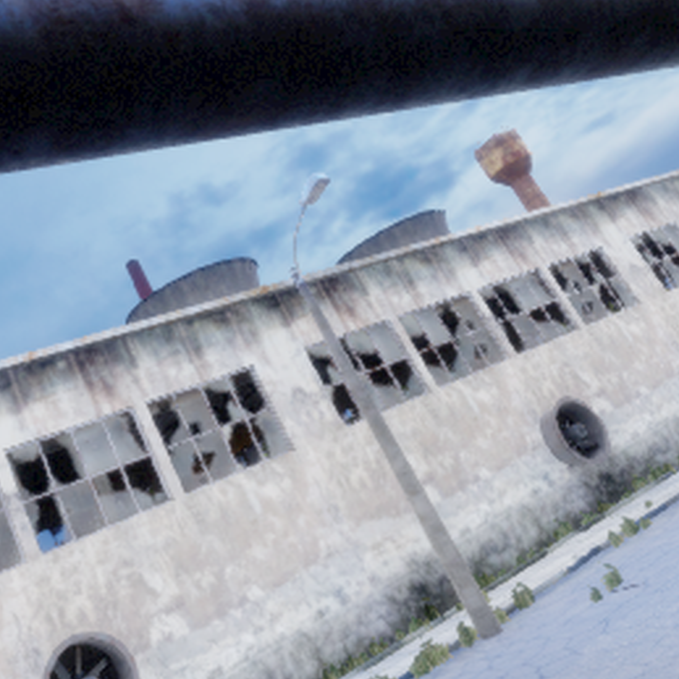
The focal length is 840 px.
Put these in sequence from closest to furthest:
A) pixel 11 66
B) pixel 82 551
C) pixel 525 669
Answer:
pixel 11 66
pixel 525 669
pixel 82 551

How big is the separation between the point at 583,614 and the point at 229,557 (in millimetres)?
8174

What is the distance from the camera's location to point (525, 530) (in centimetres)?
2787

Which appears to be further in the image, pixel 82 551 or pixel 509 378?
pixel 509 378

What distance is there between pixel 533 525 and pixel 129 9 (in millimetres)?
27310

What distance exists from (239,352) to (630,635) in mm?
12545

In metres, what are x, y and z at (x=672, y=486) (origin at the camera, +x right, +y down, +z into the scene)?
(9.49, 4.09, 29.13)

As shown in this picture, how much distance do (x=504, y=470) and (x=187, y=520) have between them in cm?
1101

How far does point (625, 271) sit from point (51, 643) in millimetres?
26881

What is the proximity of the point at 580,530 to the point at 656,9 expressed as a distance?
25.4 meters

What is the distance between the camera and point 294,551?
2312cm

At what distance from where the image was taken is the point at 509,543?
2731 cm

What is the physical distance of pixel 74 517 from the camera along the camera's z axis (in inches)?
1513

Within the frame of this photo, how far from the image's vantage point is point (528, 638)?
18.3 m

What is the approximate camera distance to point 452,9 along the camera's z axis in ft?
10.3

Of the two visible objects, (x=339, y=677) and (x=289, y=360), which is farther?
(x=289, y=360)

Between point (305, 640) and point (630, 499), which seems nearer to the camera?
point (305, 640)

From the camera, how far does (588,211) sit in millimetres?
37459

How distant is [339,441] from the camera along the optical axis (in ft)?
83.4

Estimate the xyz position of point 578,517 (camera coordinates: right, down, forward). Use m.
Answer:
(6.86, 5.20, 29.30)

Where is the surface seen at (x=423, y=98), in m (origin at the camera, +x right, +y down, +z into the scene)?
(0.30, -0.94, 3.28)

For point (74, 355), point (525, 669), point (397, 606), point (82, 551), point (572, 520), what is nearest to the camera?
point (525, 669)

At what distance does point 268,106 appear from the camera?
268 centimetres
